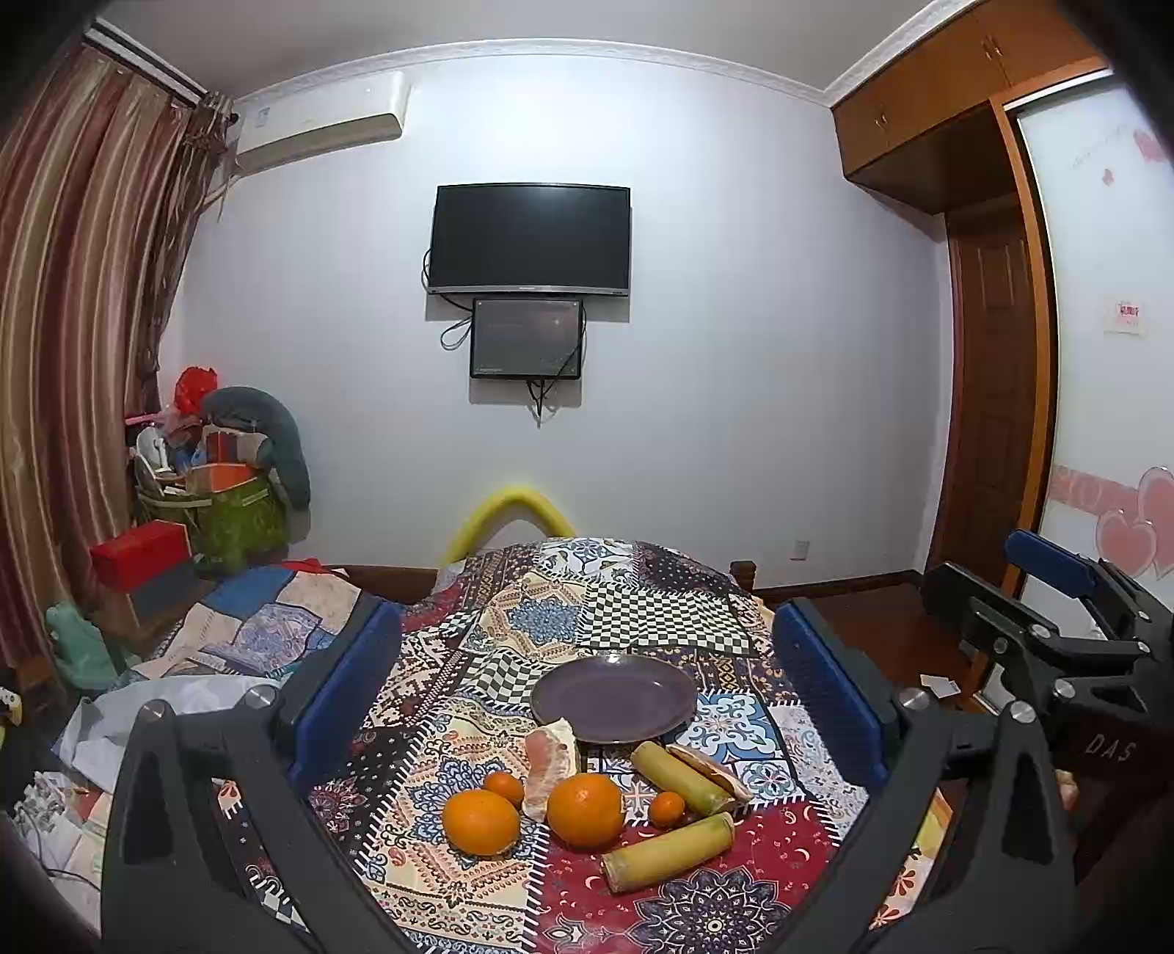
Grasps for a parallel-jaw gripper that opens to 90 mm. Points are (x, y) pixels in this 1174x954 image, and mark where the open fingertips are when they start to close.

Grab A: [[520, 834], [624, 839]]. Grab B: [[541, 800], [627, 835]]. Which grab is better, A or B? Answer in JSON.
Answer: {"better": "B", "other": "slips"}

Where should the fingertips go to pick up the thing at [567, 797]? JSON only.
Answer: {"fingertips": [[534, 809], [635, 817]]}

